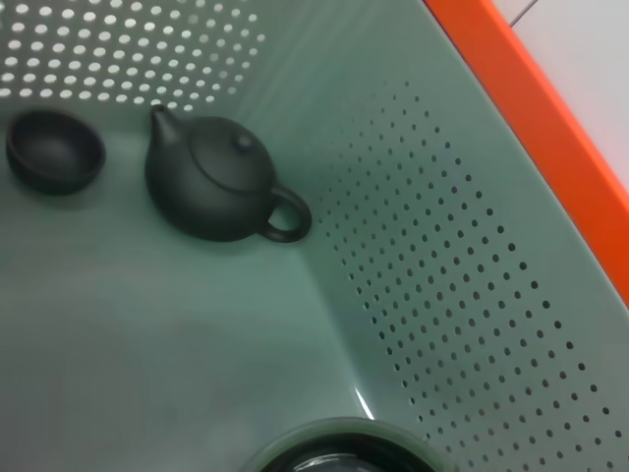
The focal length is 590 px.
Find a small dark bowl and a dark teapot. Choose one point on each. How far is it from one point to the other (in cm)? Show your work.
Small dark bowl: at (54, 152), depth ≈ 31.6 cm
Dark teapot: at (212, 182), depth ≈ 32.8 cm
Difference in the image plane ≈ 8.2 cm
Depth difference = 32.8 - 31.6 = 1.2 cm
Total distance = sqrt(difference in the image plane^2 + depth difference^2) = sqrt(8.2^2 + 1.2^2) = 8.3 cm
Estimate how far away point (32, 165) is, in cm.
30.4
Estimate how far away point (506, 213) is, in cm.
28.2
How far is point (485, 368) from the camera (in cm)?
30.1
